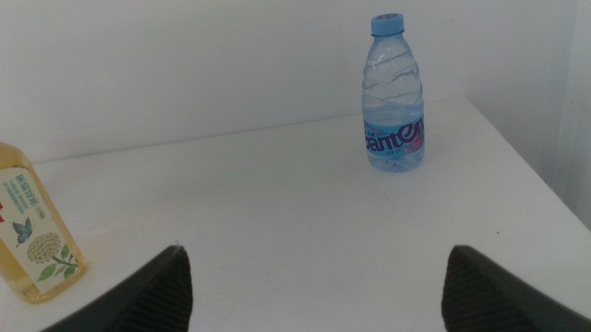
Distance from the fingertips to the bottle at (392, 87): 0.343 m.
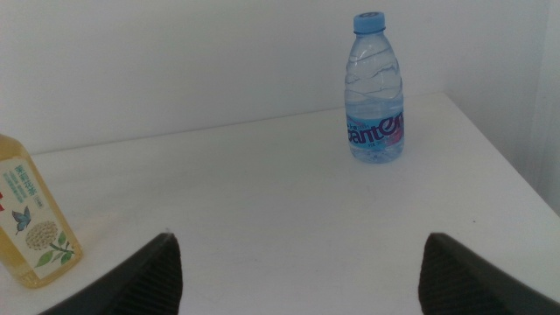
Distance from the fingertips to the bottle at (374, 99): 0.342 m.
